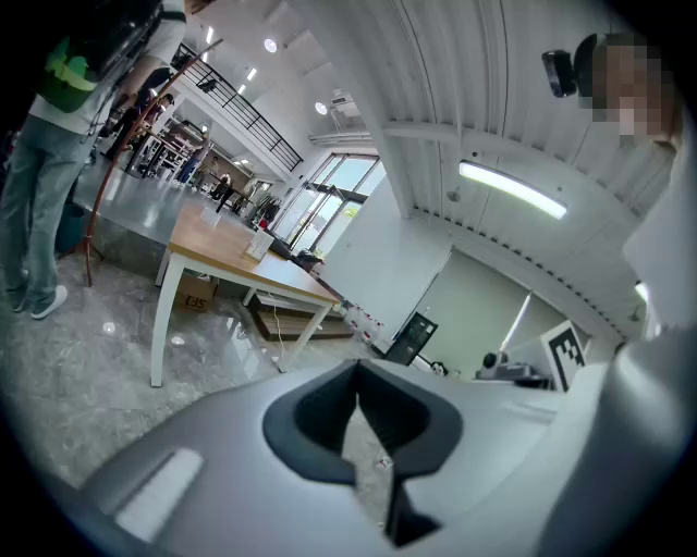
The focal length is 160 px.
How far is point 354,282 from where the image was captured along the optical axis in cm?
343.0

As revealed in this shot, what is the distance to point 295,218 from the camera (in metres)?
5.263

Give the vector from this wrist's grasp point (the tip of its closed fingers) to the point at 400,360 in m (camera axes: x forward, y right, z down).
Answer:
(2.077, 0.705, 1.142)

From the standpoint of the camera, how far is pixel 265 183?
5.509 m

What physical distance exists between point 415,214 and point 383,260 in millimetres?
1178

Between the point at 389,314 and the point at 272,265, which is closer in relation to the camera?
the point at 272,265

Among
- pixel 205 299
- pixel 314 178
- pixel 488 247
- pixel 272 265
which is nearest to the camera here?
pixel 272 265

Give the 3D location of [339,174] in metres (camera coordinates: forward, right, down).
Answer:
(5.061, -0.401, -3.559)

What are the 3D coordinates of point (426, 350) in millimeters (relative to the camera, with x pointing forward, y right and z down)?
(2636, 1338, 1290)

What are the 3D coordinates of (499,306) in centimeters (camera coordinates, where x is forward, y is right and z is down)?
(227.3, 258.3, 48.5)

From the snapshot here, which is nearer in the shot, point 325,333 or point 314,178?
point 325,333

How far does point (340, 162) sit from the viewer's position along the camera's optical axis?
5.151 metres

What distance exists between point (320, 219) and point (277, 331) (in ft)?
12.276

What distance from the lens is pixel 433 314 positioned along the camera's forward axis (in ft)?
9.004

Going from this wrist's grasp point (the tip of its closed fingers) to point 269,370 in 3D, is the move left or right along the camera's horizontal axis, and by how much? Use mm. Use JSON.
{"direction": "left", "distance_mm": 615}

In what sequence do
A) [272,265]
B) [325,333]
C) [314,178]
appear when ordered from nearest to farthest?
[272,265] → [325,333] → [314,178]

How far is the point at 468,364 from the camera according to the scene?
2266 mm

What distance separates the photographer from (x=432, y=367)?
242.9 cm

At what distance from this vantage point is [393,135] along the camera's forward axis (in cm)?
158.4

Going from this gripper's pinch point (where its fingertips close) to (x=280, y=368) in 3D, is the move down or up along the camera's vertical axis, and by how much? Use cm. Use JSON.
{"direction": "down", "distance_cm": 63.1}

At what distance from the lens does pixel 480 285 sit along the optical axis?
98.31 inches

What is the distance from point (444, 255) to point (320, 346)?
2.615 meters

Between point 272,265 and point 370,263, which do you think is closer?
point 272,265

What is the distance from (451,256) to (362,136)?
451.3 centimetres

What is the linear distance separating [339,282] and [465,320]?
2.589m

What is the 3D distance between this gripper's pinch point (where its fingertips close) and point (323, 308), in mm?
1041

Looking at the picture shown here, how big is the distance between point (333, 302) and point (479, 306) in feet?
8.923
